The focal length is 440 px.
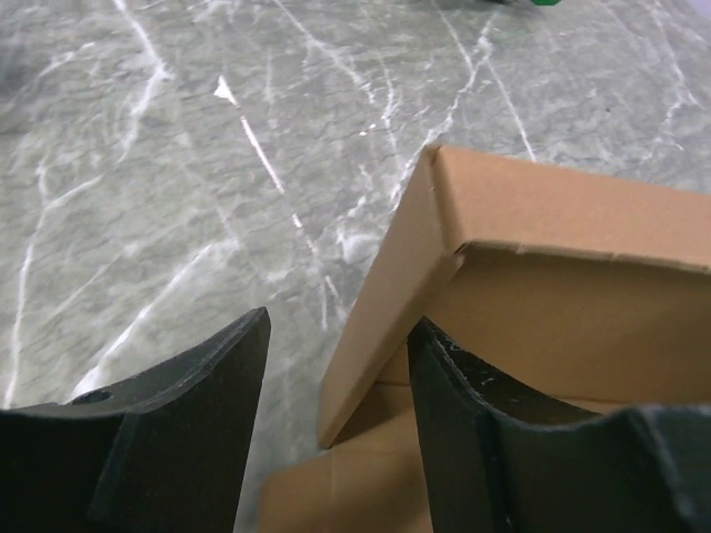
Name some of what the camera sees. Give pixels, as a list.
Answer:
- paper box (556, 279)

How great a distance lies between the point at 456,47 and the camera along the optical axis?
35.6cm

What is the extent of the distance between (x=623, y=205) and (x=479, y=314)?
60mm

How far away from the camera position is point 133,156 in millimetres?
230

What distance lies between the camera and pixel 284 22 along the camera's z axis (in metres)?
0.319

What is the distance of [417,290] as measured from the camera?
88 millimetres

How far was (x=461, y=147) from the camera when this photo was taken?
11.64 inches

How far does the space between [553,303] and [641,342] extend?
2.00 inches

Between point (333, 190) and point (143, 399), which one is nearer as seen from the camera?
point (143, 399)

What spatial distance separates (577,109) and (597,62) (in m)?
0.090

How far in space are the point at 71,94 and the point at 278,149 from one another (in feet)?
0.386

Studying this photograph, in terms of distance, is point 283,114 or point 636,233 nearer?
point 636,233

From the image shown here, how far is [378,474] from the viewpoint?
179 mm

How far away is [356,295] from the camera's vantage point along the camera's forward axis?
0.721ft

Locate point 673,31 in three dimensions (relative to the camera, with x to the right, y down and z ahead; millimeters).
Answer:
(355, -264, 478)

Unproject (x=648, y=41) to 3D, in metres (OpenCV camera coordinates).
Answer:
(0.307, -0.238, 0.449)

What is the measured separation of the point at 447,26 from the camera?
37.0 centimetres

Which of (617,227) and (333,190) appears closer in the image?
(617,227)
